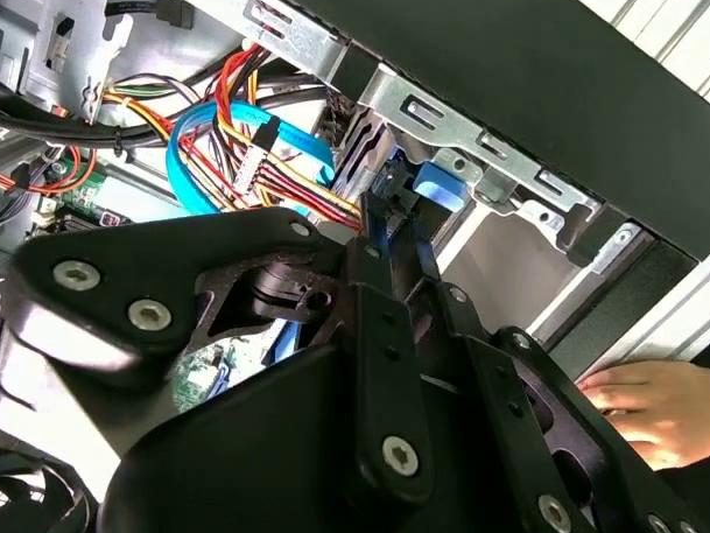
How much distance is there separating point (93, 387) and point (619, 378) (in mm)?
418

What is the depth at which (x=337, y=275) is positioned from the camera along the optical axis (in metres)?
0.11

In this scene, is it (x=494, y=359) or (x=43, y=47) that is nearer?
(x=494, y=359)

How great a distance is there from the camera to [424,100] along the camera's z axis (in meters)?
0.13

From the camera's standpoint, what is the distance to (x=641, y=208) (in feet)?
0.46

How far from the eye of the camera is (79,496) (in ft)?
1.14

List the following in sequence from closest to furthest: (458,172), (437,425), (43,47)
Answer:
1. (437,425)
2. (458,172)
3. (43,47)

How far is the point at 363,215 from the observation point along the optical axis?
0.14 meters

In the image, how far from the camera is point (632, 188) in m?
0.14

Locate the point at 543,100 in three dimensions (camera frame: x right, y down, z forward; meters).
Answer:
(0.051, -0.045, 0.123)

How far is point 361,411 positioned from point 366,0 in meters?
0.10

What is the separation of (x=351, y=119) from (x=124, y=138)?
0.400 feet

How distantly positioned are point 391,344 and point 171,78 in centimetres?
23.3

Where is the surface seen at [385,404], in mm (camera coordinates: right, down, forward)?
(5, 22, 72)

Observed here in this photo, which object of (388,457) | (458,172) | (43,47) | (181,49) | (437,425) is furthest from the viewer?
(181,49)

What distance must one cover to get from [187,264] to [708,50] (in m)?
0.35

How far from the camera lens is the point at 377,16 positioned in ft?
0.37

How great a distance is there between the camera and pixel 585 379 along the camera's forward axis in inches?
15.85

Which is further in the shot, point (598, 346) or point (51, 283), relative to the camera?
point (598, 346)

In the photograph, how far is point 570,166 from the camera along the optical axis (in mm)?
133

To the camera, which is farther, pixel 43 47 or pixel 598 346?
pixel 43 47

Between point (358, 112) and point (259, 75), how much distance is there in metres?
0.06

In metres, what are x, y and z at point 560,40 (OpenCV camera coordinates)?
(0.052, -0.058, 0.116)
